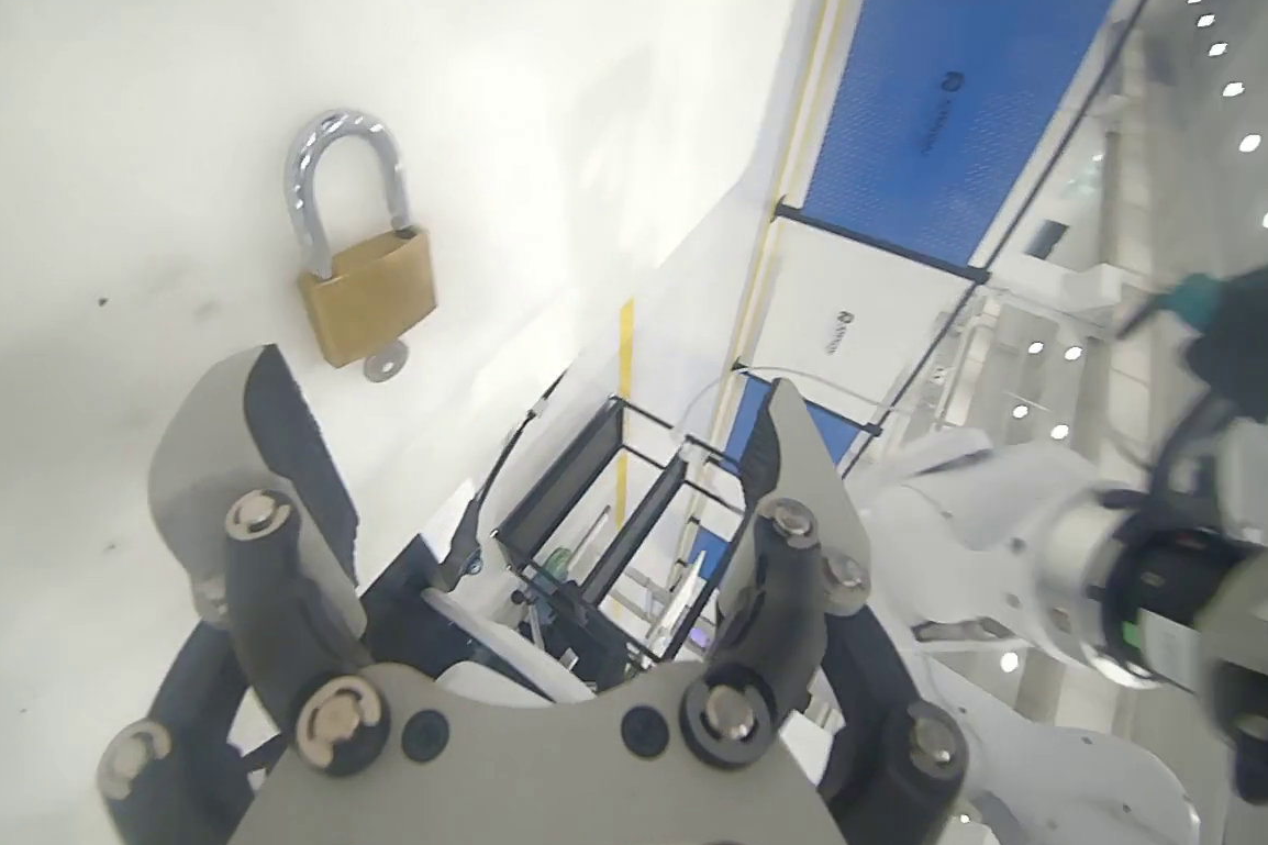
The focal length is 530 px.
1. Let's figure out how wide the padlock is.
4.2 cm
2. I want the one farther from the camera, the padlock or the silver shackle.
the padlock
